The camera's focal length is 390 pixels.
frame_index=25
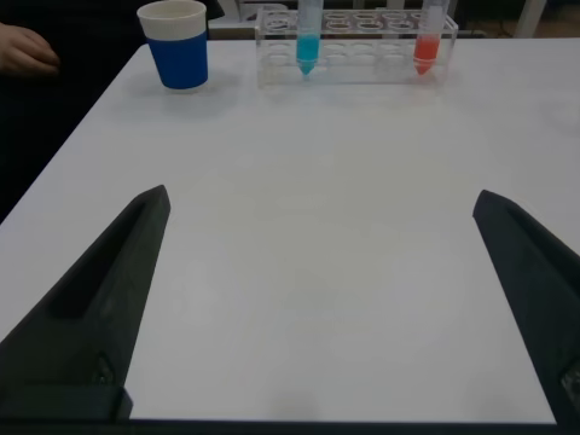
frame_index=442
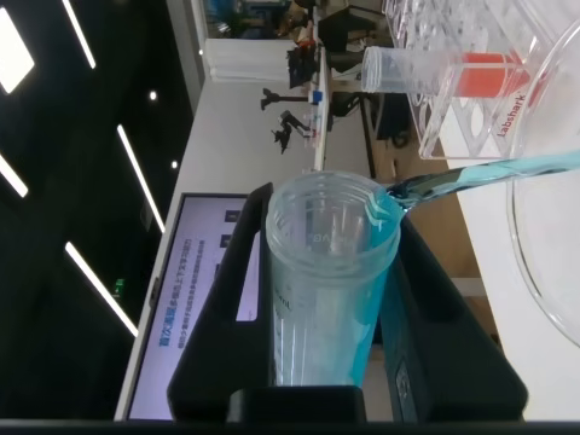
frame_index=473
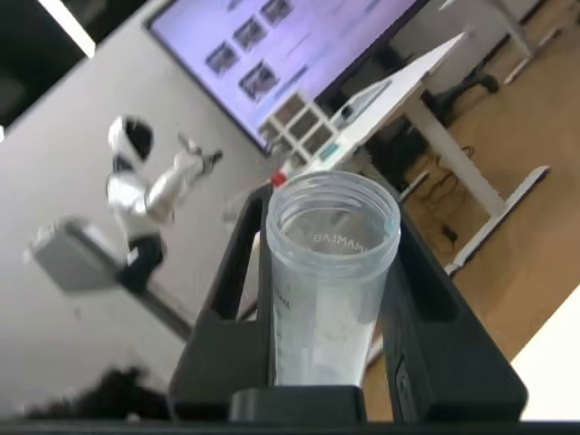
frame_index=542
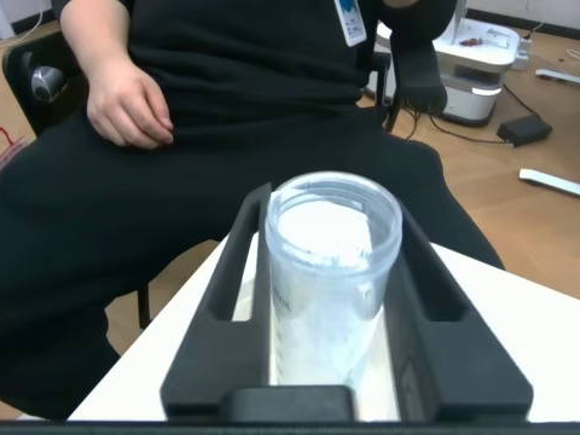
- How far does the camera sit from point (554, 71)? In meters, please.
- about 2.062 metres
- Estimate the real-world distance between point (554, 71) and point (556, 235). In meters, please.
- about 1.269 metres
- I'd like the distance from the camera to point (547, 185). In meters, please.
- about 1.418 metres
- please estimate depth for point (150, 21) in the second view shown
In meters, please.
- about 5.280 metres
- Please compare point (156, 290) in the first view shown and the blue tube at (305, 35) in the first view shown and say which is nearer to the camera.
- point (156, 290) in the first view shown
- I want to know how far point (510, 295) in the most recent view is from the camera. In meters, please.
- about 0.257 metres
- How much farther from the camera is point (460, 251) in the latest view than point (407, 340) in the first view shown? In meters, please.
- 0.217 metres
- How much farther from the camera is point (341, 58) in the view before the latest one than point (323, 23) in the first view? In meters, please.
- 2.275 metres
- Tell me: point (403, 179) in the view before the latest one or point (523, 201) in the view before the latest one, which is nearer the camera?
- point (523, 201) in the view before the latest one
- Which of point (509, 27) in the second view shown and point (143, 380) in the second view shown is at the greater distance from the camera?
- point (143, 380) in the second view shown
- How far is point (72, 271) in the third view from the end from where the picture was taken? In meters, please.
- about 4.139 metres
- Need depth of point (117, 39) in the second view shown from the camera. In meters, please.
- about 4.726 metres
